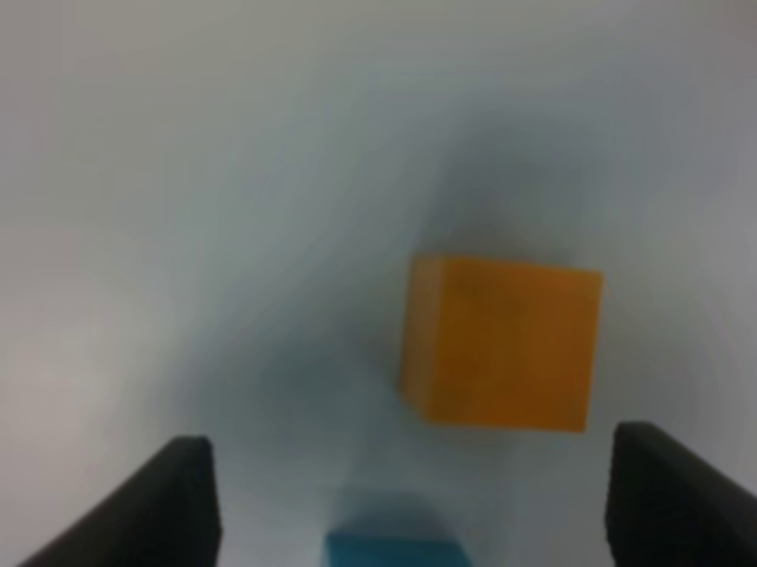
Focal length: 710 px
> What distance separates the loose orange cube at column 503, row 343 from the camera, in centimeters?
Approximately 15.8 centimeters
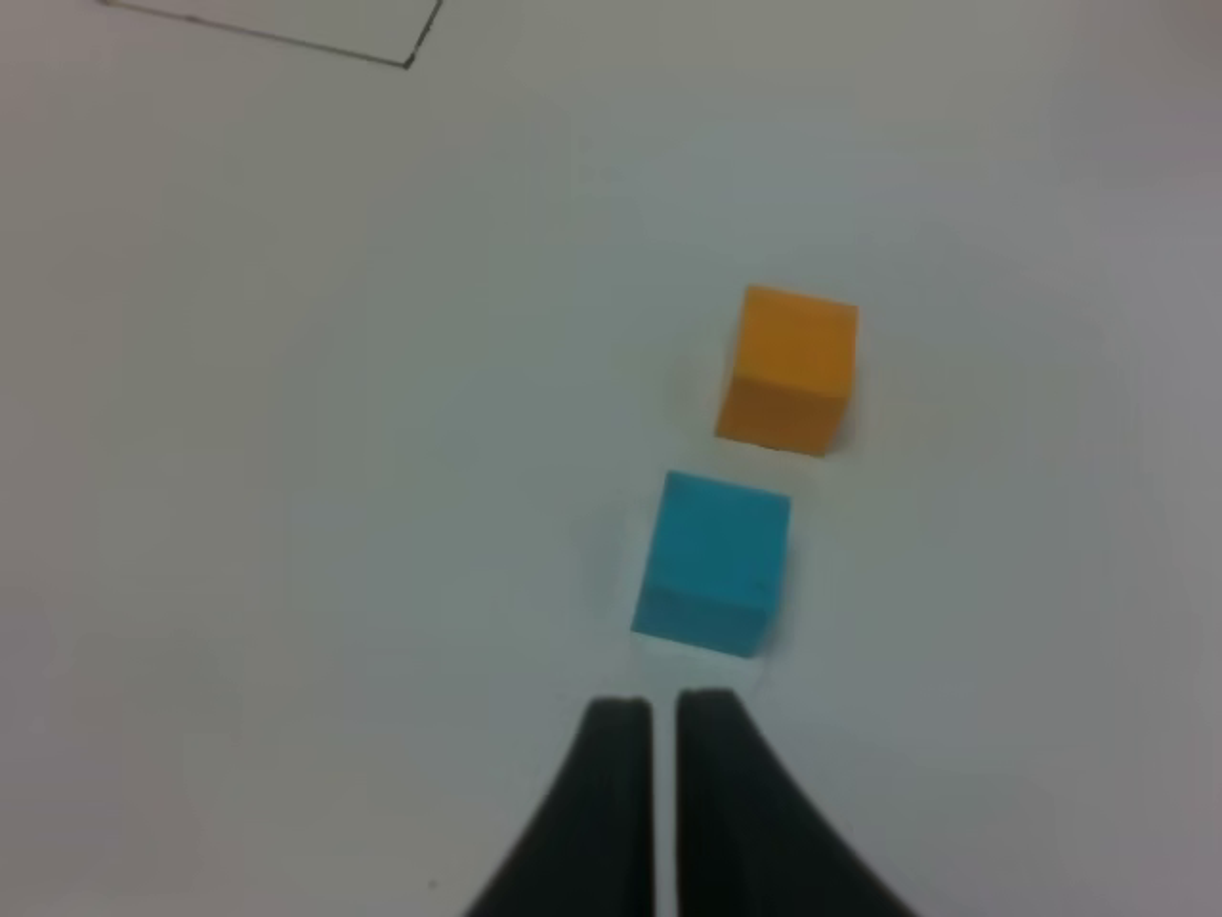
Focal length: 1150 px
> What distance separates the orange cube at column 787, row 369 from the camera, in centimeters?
Approximately 38.4 centimeters
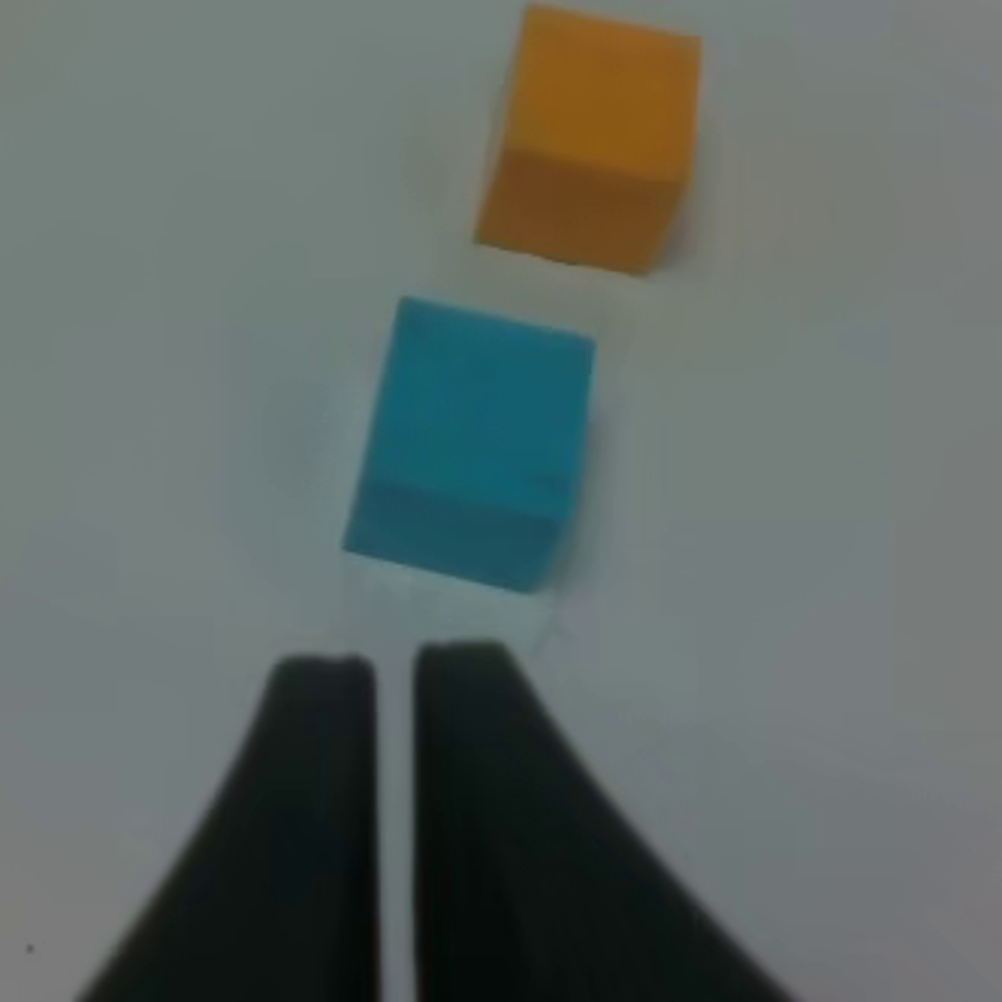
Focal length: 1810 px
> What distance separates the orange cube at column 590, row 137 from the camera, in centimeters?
Approximately 38.5 centimeters
